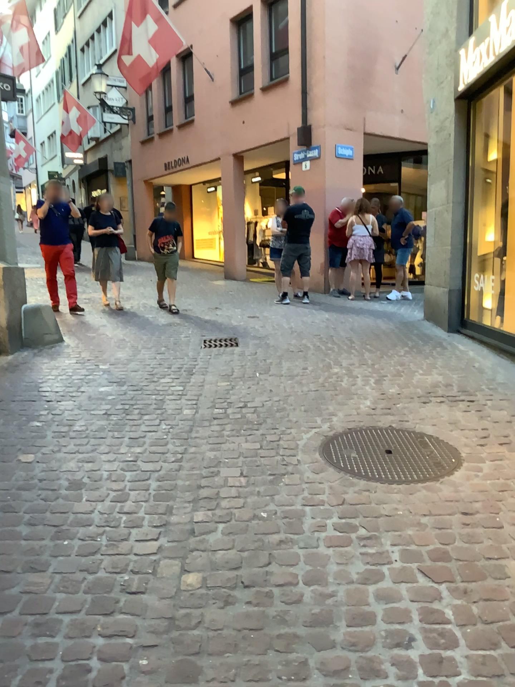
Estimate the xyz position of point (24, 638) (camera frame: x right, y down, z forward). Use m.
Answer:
(-0.70, 0.91, 1.71)

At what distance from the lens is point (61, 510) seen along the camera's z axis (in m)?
2.44

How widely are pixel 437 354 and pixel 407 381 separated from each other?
2.83ft

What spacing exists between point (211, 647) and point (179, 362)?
3.26 metres

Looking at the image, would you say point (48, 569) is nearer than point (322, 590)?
No

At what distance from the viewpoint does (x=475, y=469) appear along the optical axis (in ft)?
8.86

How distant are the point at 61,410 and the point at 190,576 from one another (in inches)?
79.1

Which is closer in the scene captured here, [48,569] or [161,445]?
[48,569]

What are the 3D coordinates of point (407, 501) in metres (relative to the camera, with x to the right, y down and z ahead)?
(0.64, 0.71, 2.43)

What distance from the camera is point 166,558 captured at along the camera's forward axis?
6.87 ft

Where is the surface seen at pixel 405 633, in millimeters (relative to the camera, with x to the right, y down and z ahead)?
(437, 875, 1678)

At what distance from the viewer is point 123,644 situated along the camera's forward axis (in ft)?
5.51

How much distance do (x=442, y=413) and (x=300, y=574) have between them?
185 centimetres

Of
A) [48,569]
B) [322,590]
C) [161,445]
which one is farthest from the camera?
[161,445]

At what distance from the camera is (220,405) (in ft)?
12.3

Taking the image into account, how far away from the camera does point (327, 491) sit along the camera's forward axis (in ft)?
8.39

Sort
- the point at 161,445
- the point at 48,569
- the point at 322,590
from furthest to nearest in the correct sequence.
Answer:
the point at 161,445
the point at 48,569
the point at 322,590

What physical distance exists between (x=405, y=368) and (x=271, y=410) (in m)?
1.40

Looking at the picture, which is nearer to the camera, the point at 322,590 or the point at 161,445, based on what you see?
the point at 322,590

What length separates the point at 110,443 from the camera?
315 cm

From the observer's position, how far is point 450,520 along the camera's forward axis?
226 cm

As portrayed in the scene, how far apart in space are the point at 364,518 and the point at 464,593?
0.54 meters

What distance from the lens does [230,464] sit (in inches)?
113
